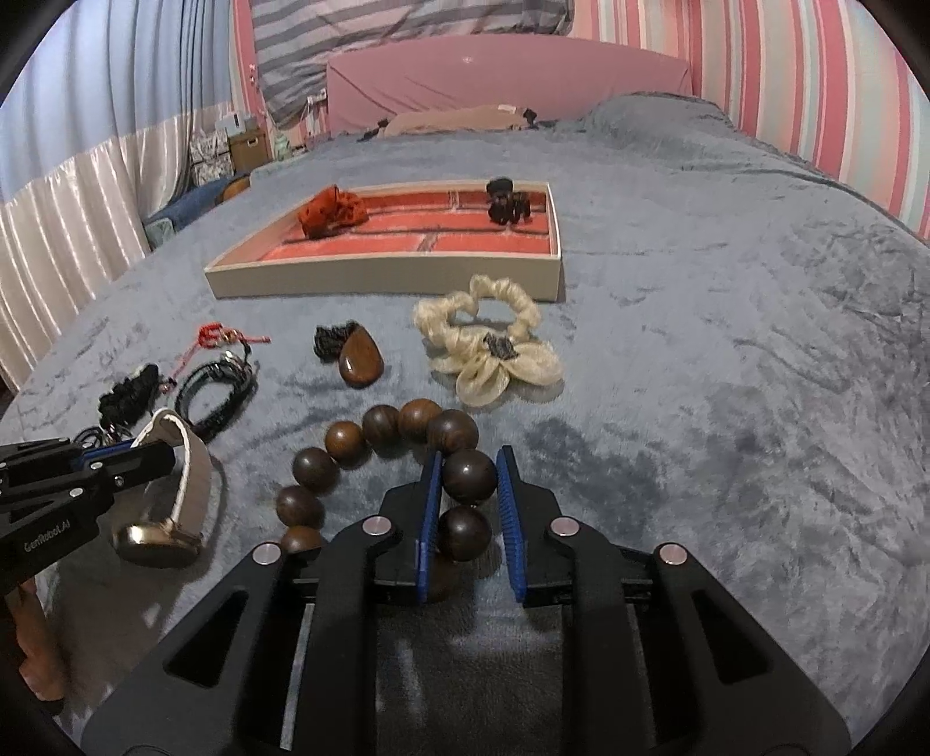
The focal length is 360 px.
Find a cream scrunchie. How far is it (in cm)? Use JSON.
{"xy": [489, 343], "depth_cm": 18.2}
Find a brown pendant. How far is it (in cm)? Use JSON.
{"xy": [362, 364], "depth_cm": 19.5}
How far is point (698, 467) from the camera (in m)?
0.141
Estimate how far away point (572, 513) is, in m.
0.134
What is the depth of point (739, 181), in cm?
44.6
